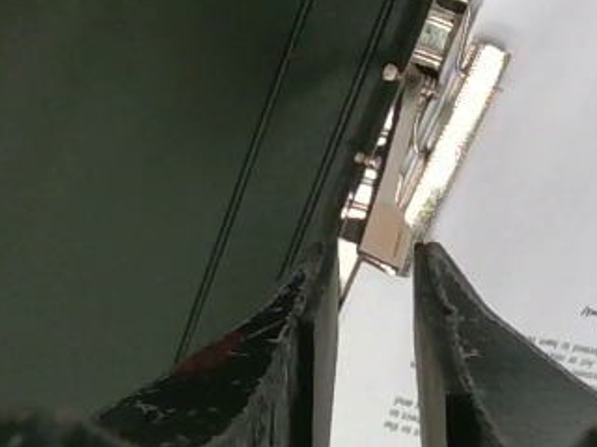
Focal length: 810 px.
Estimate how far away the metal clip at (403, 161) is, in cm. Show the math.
Physical size: about 7.4 cm
Opposite edges: (360, 259), (471, 11)
Size in pixels = sqrt((471 - 360)^2 + (259 - 11)^2) = 272 px
Distance = focal length * physical size / size in pixels = 810 * 7.4 / 272 = 22.0 cm
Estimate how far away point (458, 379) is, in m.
0.084
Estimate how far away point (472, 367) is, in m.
0.087
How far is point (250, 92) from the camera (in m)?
0.208
